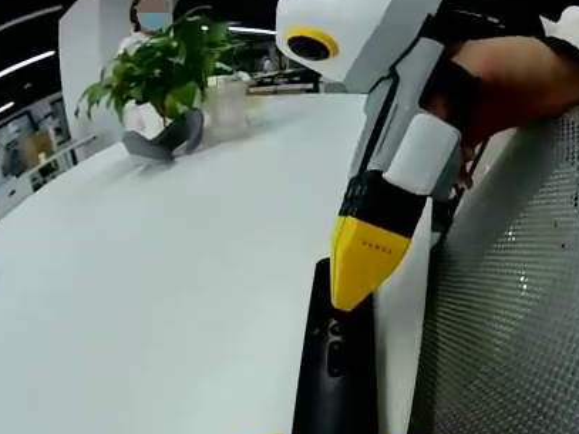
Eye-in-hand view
Question: Is pixel <160, 152> nearer than 30 cm to the camera or not? Write 1 for yes and 0 for no.
Answer: 0

Question: Quick sanity check: pixel <336, 373> more than 26 cm out from the camera? Write 1 for yes and 0 for no.
Answer: 0

Question: How far away from the viewer does pixel <427, 327> sit? [centimetres]
Answer: 16.5 cm

Question: From this vantage point, how far off is pixel <286, 357>? [centimetres]
Answer: 15.2 cm

